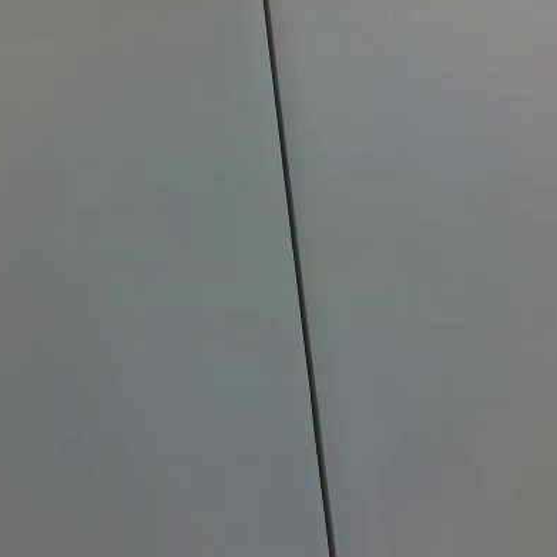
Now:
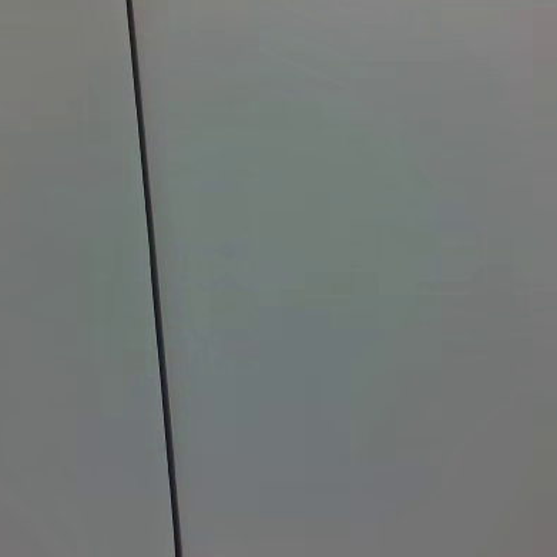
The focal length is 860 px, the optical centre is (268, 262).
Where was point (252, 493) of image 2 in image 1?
out of view
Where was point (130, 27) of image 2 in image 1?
[288, 178]
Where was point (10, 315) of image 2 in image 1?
[183, 460]
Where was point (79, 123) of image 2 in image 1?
[243, 270]
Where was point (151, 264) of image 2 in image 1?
[315, 406]
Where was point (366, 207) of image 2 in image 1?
[529, 344]
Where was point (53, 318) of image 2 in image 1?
[223, 462]
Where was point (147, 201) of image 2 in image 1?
[309, 343]
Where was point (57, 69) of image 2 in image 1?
[223, 221]
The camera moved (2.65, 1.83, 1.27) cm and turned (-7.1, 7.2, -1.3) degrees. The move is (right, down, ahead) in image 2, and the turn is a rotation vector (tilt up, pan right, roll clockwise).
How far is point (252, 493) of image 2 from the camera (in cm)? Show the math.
Same point in image 1: out of view, so can't triangulate
Estimated depth ≈ 43.2 cm
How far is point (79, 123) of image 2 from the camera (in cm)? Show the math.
Same point in image 1: (243, 270)
Lens distortion: small
Without the rotation = (243, 270) rotated by (7.1, -7.2, 1.3) degrees = (134, 161)
Shift in x = 134 − 79 = 55 px
Pixels from centre = 134 − 268 = -134 px
Depth = (focal length × move right − pixels from centre × move ahead) / shift = (860 × 2.65 − (-134) × 1.27) / 55 = (2279 − (-170.18)) / 55 = 2449.18 / 55 = 44.5 cm
